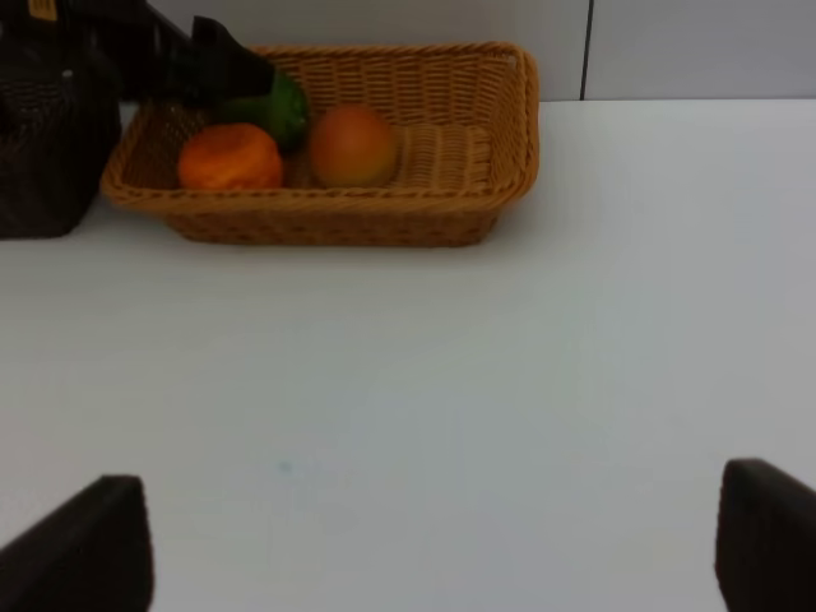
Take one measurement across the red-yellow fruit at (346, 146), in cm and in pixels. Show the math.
Physical span: about 6.4 cm
Edge pixels: (310, 146), (397, 146)
Apparent span = 397 - 310 = 87 px
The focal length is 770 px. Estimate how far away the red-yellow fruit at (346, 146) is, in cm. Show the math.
Distance = focal length * physical span / apparent span = 770 * 6.4 / 87 = 56.6 cm
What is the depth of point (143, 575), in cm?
11.6
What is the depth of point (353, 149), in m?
0.554
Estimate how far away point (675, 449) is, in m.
0.422
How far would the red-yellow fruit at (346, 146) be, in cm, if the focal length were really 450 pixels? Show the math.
Distance = focal length * physical span / apparent span = 450 * 6.4 / 87 = 33.1 cm
